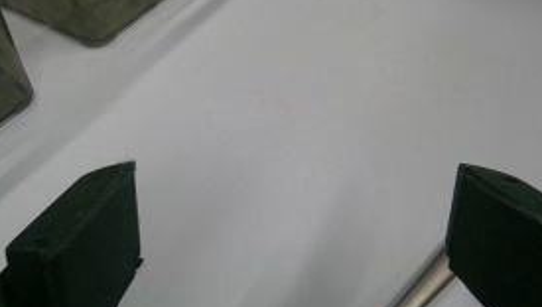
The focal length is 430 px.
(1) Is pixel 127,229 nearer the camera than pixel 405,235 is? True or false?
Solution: True.
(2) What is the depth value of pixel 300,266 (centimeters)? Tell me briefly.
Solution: Approximately 16.0 cm.
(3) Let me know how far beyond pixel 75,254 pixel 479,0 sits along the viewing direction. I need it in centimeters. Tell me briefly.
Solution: 22.7 cm more distance.
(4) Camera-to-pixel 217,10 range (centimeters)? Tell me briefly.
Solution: Roughly 25.7 cm.
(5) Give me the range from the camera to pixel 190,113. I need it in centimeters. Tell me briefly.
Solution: Roughly 20.3 cm.
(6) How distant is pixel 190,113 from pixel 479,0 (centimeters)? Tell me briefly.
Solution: They're about 21.9 cm apart.
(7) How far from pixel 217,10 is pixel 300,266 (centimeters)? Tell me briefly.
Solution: 16.6 cm or so.
